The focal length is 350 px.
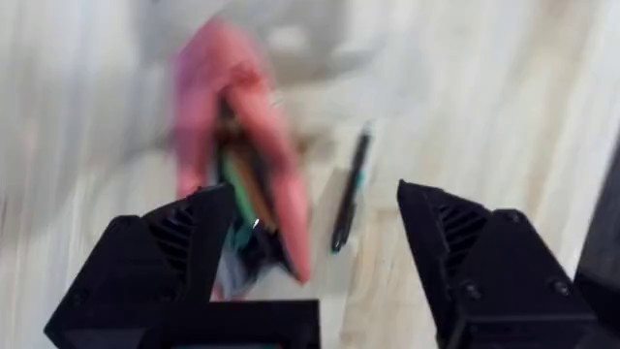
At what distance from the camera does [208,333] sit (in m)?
0.11

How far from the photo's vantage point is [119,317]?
122mm

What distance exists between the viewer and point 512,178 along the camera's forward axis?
1.394 ft

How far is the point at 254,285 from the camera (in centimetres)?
37.5

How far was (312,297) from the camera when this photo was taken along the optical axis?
39.1cm

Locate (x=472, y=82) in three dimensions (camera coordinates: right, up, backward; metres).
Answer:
(0.174, 0.096, -0.391)

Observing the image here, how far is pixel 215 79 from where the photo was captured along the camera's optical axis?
258 mm

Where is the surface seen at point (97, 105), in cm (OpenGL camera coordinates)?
(-19.4, 5.8, -31.6)

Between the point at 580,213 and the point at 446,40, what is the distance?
0.29 meters

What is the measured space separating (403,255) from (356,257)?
58 millimetres

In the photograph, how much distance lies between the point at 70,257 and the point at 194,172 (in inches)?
6.76

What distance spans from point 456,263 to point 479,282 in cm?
1.7

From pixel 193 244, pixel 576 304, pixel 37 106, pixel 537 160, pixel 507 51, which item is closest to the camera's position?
pixel 576 304

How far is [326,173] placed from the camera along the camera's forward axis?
1.224ft

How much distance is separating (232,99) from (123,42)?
0.426ft

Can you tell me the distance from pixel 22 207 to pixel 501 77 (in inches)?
19.60

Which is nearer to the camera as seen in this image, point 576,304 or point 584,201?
point 576,304

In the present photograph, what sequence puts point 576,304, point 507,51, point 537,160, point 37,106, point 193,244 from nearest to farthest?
point 576,304, point 193,244, point 37,106, point 507,51, point 537,160

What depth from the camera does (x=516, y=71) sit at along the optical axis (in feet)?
1.31

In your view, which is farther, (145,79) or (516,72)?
(516,72)

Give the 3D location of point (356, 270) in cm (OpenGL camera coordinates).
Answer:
(4.8, -11.4, -39.8)

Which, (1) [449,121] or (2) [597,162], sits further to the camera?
(2) [597,162]

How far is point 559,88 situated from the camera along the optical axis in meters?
0.42
